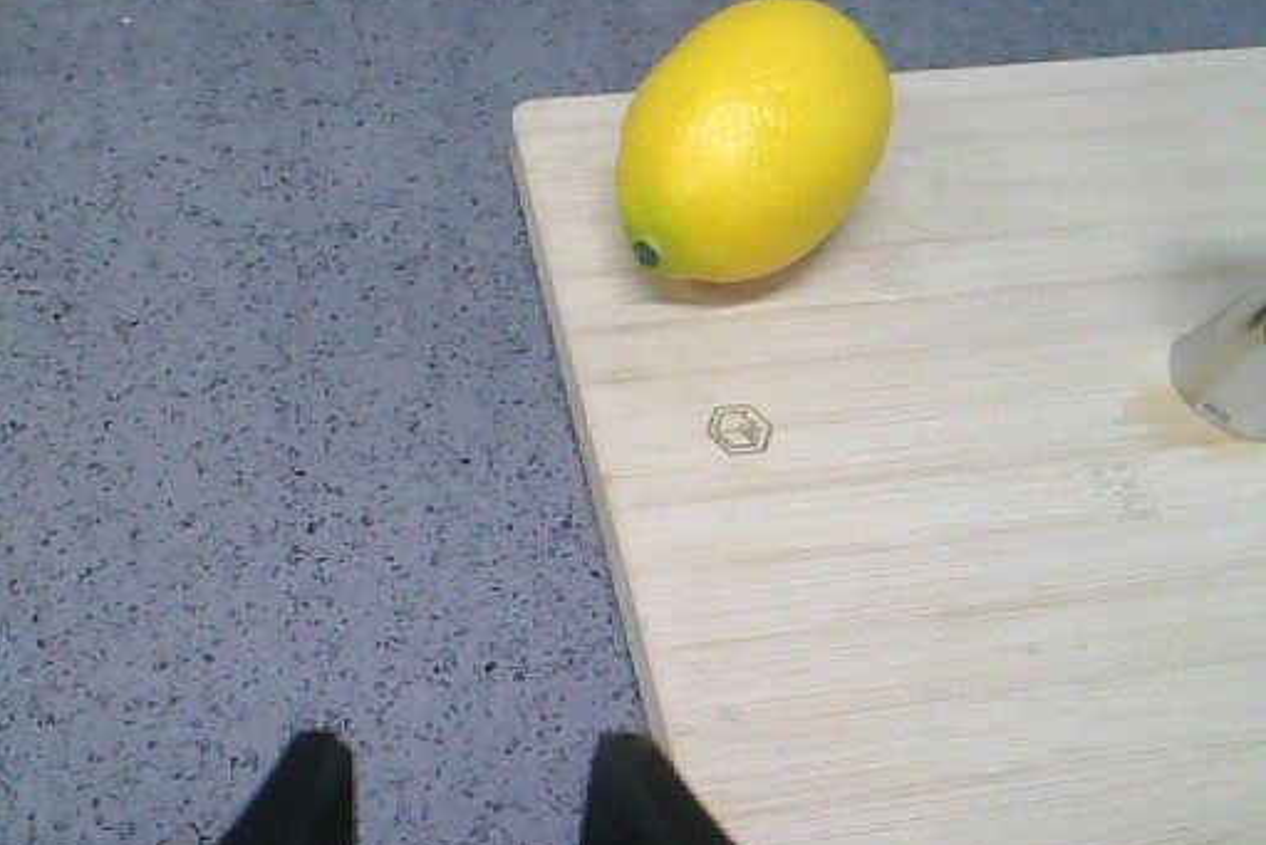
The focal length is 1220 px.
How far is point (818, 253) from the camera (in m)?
0.367
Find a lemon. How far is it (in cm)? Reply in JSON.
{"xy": [756, 132], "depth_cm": 31.3}
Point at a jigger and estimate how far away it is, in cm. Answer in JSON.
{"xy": [1220, 360], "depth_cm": 33.3}
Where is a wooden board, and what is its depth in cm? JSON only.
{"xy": [945, 615], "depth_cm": 30.1}
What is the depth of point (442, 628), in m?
0.314
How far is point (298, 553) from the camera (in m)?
0.325
